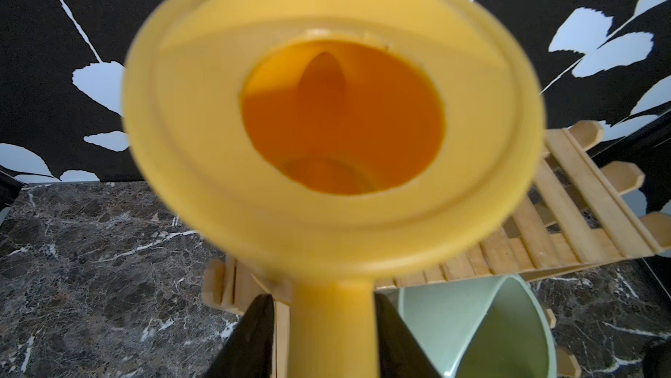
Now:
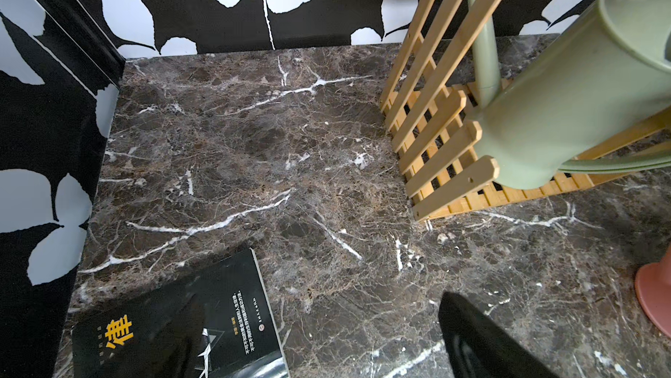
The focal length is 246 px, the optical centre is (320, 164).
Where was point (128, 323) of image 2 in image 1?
out of view
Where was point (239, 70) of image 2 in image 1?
[134, 204]
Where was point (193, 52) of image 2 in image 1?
[94, 179]
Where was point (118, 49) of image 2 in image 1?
[15, 177]
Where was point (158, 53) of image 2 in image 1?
[58, 180]
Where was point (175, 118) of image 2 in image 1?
[45, 263]
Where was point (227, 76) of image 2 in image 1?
[118, 211]
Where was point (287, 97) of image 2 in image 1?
[173, 241]
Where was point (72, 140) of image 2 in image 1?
out of view
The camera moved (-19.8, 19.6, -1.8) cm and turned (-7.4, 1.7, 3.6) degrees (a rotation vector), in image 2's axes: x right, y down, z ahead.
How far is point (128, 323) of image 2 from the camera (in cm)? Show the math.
Same point in image 1: out of view, so can't triangulate
Estimated depth ≈ 28.0 cm
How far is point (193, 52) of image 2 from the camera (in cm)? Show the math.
Same point in image 1: (94, 179)
Lens distortion: small, but non-square pixels can throw off triangulation
Estimated depth ≈ 47.3 cm
